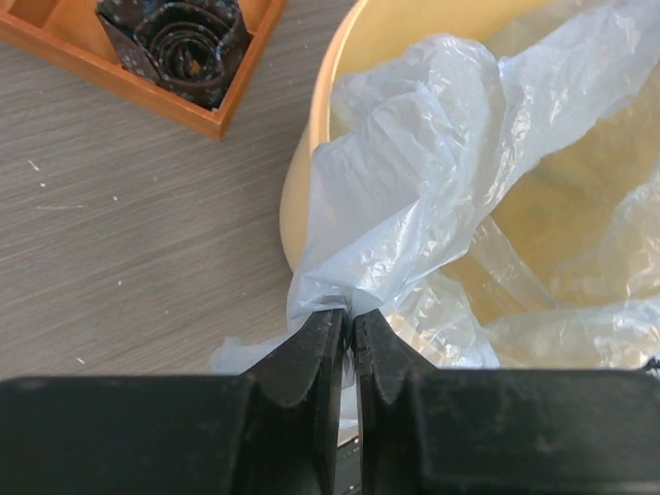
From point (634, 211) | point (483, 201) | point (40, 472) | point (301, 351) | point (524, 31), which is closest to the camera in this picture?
point (40, 472)

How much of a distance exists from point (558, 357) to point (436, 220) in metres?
0.12

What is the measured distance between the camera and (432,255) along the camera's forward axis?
16.2 cm

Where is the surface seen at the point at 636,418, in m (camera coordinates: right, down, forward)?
(0.022, 0.012, 0.031)

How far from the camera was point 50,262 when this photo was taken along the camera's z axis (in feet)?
1.25

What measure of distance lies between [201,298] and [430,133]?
0.30 m

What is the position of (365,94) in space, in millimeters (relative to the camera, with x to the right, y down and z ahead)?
(15, -63, 183)

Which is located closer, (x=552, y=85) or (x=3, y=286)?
(x=552, y=85)

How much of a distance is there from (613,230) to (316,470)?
23.5cm

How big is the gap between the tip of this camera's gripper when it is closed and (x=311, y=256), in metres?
0.02

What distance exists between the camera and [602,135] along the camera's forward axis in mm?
262

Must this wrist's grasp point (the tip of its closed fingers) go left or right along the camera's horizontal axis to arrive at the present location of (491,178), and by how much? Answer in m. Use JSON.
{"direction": "right", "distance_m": 0.061}

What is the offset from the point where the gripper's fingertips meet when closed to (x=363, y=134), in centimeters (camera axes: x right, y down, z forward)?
(0.6, -5.8, 0.8)

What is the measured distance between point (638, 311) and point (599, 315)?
0.02 metres

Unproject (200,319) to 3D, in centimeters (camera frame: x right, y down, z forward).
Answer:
(-11.5, 6.4, 40.3)

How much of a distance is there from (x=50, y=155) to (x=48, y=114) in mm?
35

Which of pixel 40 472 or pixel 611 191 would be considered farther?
pixel 611 191

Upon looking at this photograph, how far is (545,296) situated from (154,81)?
330 millimetres

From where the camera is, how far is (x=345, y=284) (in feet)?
0.43

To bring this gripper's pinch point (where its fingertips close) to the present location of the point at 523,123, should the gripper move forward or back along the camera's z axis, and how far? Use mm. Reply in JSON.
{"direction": "forward", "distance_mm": 42}

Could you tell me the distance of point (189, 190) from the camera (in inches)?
16.25

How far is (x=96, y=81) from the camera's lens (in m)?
0.39

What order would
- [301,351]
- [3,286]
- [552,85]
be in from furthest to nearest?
[3,286] → [552,85] → [301,351]

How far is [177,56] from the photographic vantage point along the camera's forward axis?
39.0 cm

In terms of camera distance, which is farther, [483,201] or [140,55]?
[140,55]

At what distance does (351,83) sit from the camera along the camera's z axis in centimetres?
18.9

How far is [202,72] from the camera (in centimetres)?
39.1
